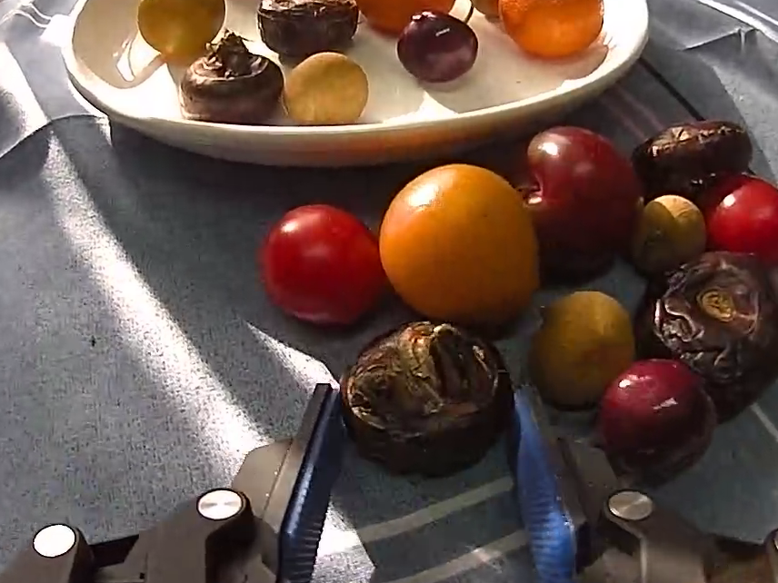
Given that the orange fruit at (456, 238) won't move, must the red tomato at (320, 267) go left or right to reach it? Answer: right
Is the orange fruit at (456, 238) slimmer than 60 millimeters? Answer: yes
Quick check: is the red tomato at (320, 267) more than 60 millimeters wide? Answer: no
